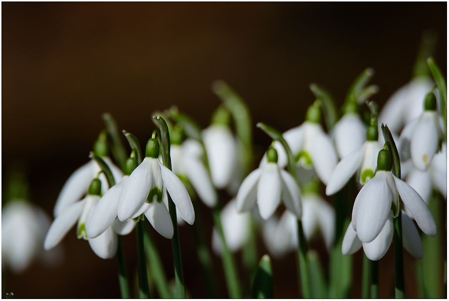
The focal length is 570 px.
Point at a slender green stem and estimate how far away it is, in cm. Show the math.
Pixel: (374, 279)
Opposite edges: (374, 261), (374, 298)
Apparent size = 298 - 261 = 37 px
True size ≈ 1.3 cm
Distance = focal length × true size / apparent size = 570 × 1.3 / 37 = 20.0 cm
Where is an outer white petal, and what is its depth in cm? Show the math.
Pixel: (372, 208)
Opposite edges: (363, 242), (381, 171)
Apparent size = √((381 - 363)² + (242 - 171)²) = 73 px
True size ≈ 2.2 cm
Distance = focal length × true size / apparent size = 570 × 2.2 / 73 = 17.2 cm
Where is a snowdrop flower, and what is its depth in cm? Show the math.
Pixel: (387, 203)
Opposite edges: (355, 201), (426, 207)
Apparent size = √((426 - 355)² + (207 - 201)²) = 71 px
True size ≈ 2.2 cm
Distance = focal length × true size / apparent size = 570 × 2.2 / 71 = 17.7 cm
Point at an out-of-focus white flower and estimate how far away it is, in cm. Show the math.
Pixel: (269, 189)
Opposite edges: (238, 189), (299, 189)
Apparent size = 299 - 238 = 61 px
True size ≈ 2.2 cm
Distance = focal length × true size / apparent size = 570 × 2.2 / 61 = 20.6 cm
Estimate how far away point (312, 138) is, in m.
0.225
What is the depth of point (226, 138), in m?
0.277
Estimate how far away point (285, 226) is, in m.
0.299
